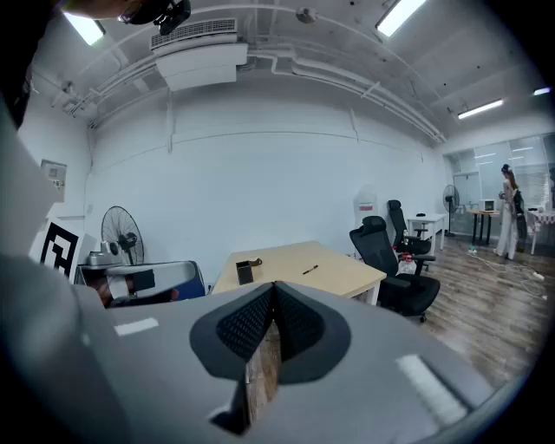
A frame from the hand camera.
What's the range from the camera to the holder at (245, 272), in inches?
30.1in.
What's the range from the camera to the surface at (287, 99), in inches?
58.2in.
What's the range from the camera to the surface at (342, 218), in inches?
66.1in.
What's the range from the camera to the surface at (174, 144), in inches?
49.8in.
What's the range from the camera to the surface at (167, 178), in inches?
50.3in.
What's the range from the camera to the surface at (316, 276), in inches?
30.6in.
